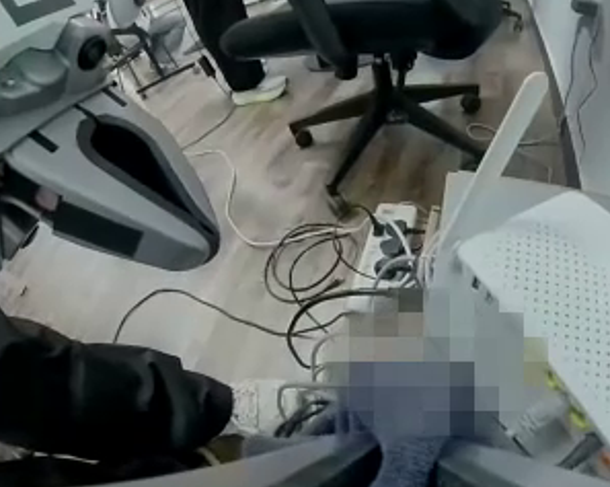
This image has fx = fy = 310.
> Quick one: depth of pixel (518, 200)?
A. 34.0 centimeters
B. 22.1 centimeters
B. 22.1 centimeters
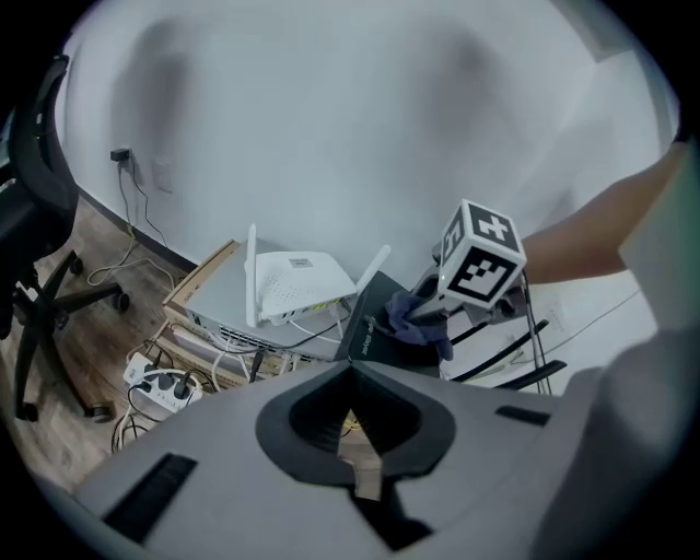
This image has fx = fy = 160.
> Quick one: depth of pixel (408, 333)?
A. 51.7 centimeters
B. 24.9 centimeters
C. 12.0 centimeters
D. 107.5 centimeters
B. 24.9 centimeters
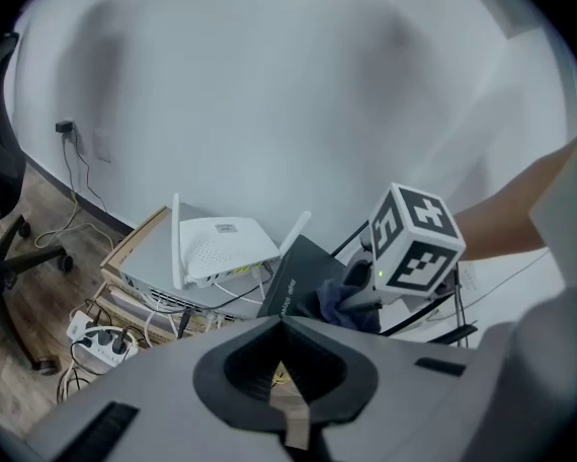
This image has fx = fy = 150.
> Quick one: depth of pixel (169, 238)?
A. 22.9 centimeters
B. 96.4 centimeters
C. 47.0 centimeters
A. 22.9 centimeters
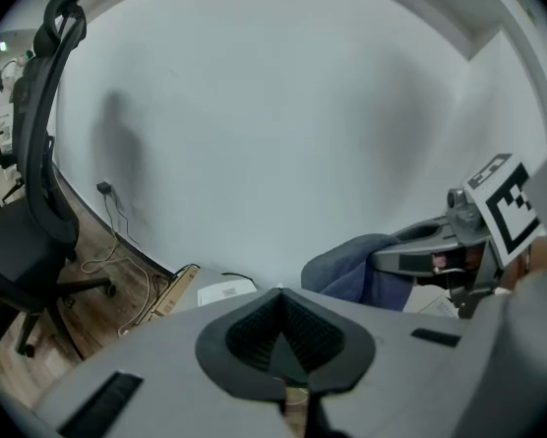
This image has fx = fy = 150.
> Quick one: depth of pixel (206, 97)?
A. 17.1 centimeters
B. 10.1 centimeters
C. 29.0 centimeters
C. 29.0 centimeters
